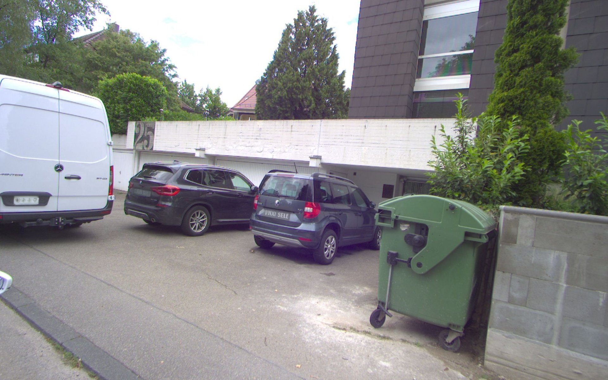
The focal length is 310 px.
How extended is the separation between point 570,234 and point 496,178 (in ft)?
5.47

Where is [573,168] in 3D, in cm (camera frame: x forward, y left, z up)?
(386, -331, 35)

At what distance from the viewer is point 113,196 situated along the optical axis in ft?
20.1

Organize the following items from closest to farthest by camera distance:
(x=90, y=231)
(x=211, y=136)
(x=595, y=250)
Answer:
(x=595, y=250) → (x=90, y=231) → (x=211, y=136)

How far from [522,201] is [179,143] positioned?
500 inches

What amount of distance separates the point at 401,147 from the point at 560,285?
6409 mm

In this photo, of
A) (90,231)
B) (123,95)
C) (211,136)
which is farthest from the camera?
(123,95)

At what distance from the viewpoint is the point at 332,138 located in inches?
382

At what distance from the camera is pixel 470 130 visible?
14.9 feet

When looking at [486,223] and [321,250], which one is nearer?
[486,223]

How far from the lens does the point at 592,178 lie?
3600 mm

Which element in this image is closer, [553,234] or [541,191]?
[553,234]

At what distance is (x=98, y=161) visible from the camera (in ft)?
19.1

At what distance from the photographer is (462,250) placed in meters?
2.91

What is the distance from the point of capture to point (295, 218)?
18.8 feet

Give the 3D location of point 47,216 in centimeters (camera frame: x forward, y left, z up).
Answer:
(514, 425, -29)

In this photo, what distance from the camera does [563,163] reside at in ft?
13.0

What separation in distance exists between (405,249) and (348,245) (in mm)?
3841

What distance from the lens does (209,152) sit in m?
12.5

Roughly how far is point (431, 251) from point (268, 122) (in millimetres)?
8987

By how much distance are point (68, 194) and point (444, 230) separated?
236 inches

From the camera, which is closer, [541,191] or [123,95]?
[541,191]

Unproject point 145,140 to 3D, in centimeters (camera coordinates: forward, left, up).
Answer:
(1473, 756, 262)
